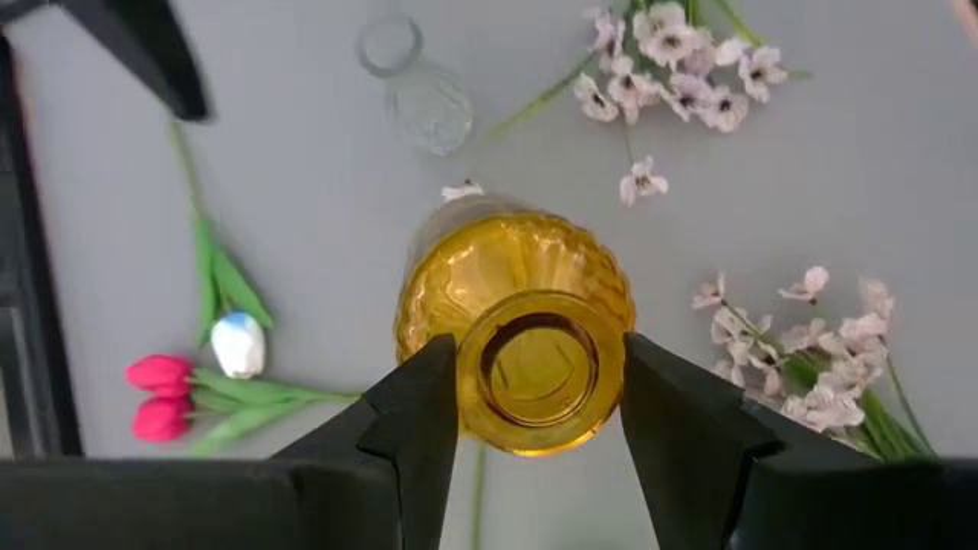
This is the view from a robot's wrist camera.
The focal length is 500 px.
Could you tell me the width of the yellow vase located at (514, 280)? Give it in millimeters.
approximately 53 mm
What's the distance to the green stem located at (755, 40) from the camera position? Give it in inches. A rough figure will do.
approximately 13 in
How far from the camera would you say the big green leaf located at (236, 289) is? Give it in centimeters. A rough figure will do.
approximately 37 cm
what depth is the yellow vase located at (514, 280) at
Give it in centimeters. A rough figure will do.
approximately 11 cm
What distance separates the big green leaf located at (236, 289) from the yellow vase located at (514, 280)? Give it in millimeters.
approximately 332 mm
